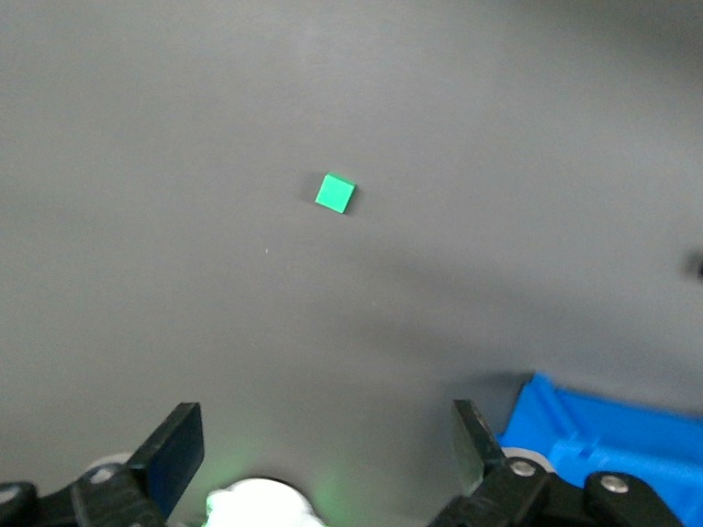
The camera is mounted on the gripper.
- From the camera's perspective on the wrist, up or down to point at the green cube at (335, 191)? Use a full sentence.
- Per the wrist feed, pointing the jaws at the green cube at (335, 191) needs a move up.
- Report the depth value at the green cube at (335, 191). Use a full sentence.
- Looking through the camera, the green cube at (335, 191) is about 50.2cm away.
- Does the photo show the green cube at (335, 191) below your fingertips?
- No.
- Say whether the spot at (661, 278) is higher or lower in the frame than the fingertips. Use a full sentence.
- The spot at (661, 278) is higher in the frame.
